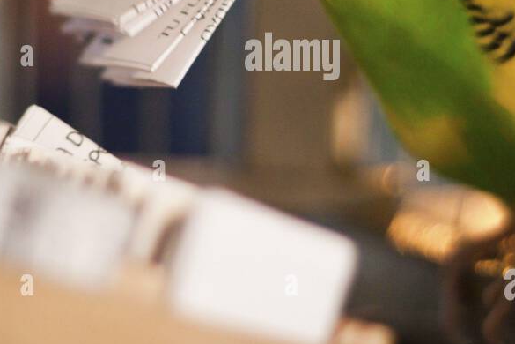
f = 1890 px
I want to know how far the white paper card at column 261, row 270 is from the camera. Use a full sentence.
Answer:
The white paper card at column 261, row 270 lies at roughly 416 mm from the camera.
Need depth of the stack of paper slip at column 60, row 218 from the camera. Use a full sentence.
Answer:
Measured from the camera, the stack of paper slip at column 60, row 218 is 382 mm away.
